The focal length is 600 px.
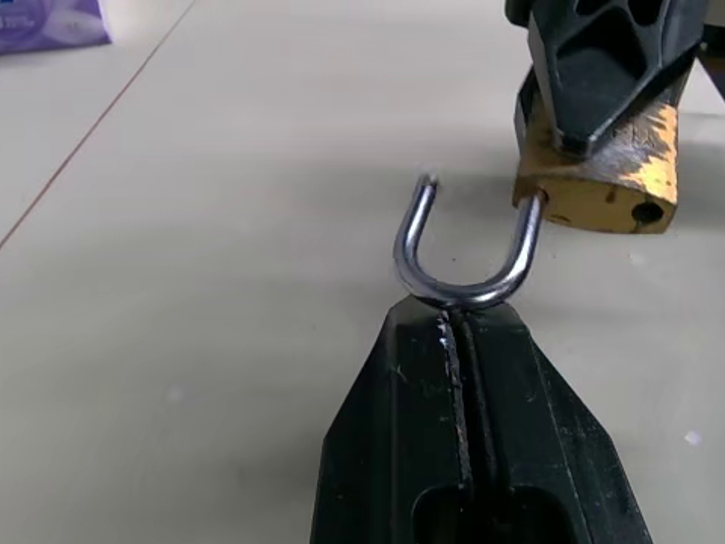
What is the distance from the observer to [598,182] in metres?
0.10

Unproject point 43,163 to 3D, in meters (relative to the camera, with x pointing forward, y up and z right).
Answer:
(0.291, 0.052, -0.154)

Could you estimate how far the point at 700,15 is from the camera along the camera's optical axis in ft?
0.32

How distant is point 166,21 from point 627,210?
390mm

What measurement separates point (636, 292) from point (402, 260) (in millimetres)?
188

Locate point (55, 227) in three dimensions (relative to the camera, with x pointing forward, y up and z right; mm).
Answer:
(260, 19, -132)

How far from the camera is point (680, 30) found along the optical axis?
0.10m

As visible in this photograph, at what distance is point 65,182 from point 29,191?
0.02m

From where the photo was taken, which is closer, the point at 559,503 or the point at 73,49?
the point at 559,503

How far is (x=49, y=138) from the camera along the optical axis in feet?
1.00

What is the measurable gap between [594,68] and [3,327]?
0.22m

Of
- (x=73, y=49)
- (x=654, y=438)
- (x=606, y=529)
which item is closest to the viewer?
(x=606, y=529)

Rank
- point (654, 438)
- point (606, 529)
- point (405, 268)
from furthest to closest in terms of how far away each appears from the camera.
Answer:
point (654, 438), point (405, 268), point (606, 529)

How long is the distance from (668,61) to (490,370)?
0.205 feet

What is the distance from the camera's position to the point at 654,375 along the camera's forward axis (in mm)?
217

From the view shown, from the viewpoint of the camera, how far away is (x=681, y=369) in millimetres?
219

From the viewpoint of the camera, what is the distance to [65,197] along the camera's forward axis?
0.901ft

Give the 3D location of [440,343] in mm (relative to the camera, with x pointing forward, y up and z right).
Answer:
(75, -9, 10)

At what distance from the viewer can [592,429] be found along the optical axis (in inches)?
2.57

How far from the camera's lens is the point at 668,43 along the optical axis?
9.4 centimetres

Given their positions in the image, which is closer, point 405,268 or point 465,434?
point 465,434
